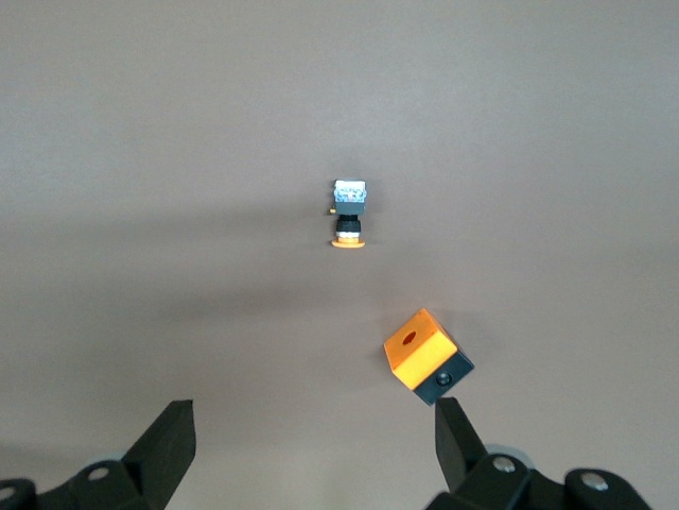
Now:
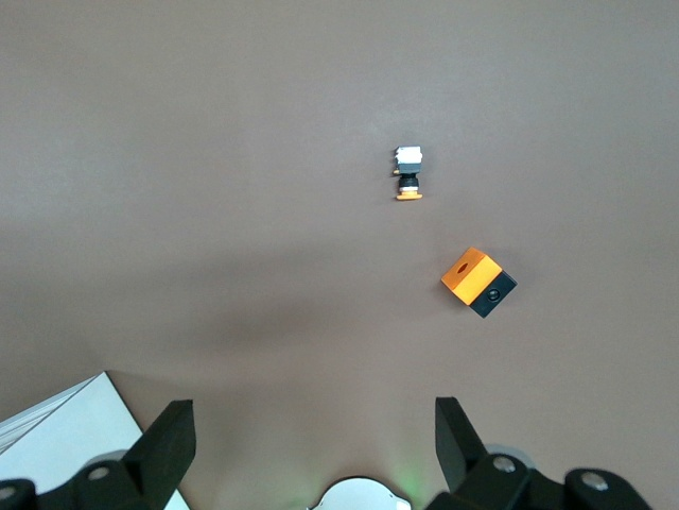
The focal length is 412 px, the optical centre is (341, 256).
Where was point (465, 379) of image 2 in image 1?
[405, 461]
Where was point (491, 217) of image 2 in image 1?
[450, 273]
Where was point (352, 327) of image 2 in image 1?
[270, 395]
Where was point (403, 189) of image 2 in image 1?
[341, 235]
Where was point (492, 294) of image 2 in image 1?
[443, 378]
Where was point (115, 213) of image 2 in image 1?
out of view
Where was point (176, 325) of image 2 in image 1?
[42, 382]
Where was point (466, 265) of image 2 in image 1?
[414, 334]
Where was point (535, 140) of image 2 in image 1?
[511, 182]
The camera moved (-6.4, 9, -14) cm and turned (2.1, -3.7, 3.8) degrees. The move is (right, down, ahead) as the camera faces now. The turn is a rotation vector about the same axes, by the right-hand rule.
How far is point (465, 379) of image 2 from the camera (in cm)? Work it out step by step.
Match in image 1: (405, 461)
Lens distortion: small
Without the rotation = (405, 461) rotated by (-2.1, 3.7, -3.8) degrees = (449, 477)
Shift in y = 477 - 379 = 98 px
Pixels from centre = 477 - 256 = 221 px
Depth = (focal length × move down - pixels from centre × move ahead) / shift = (412 × 9 - 221 × (-14)) / 98 = (3708 - (-3094)) / 98 = 6802 / 98 = 69.4 cm
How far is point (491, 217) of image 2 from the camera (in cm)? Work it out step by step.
Match in image 1: (450, 273)
Lens distortion: small
Without the rotation = (450, 273) rotated by (-2.1, 3.7, -3.8) degrees = (481, 280)
Shift in y = 280 - 217 = 63 px
Pixels from centre = 280 - 256 = 24 px
Depth = (focal length × move down - pixels from centre × move ahead) / shift = (412 × 9 - 24 × (-14)) / 63 = (3708 - (-336)) / 63 = 4044 / 63 = 64.2 cm
